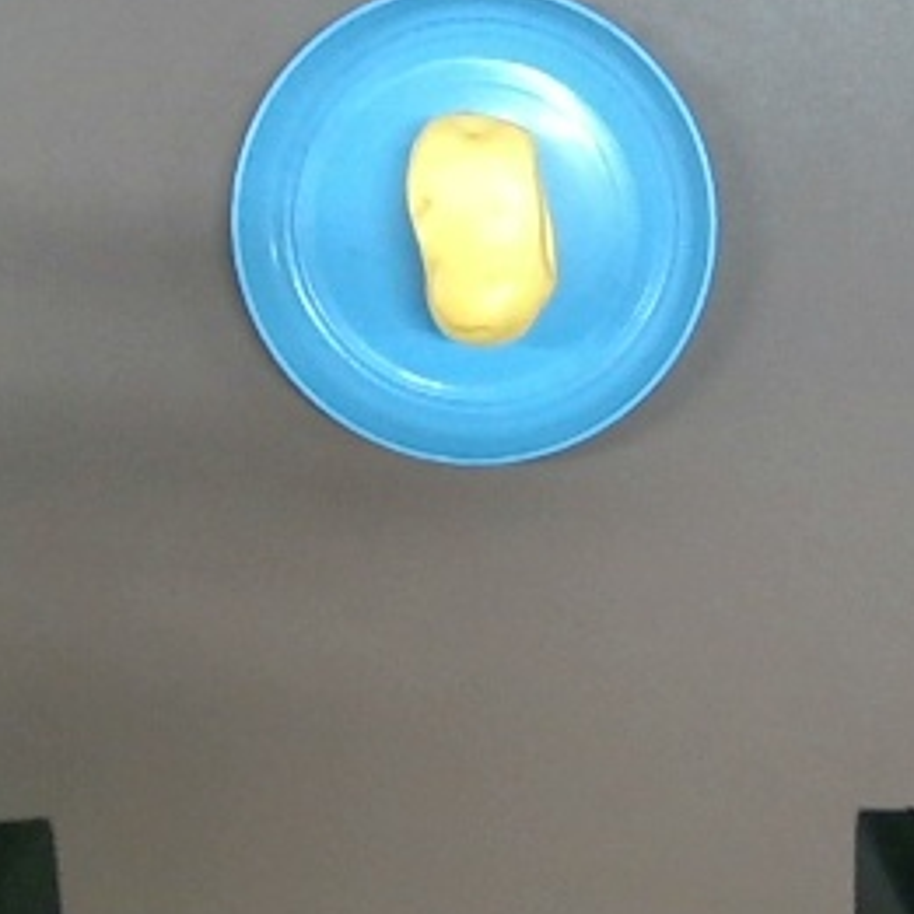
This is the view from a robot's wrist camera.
How far apart are the potato at (481, 229) and the plate at (625, 253) in real space, point to point (centimeters)? Just the number. 7.3
So how far away from us is the plate in this picture (centimeters)? Just the number. 55.8
What does the potato measure across (centimeters)? Just the number. 5.1
distance camera the potato
Answer in centimeters. Just the number. 51.3
How long is it, the potato (centimeters)? Just the number. 8.9
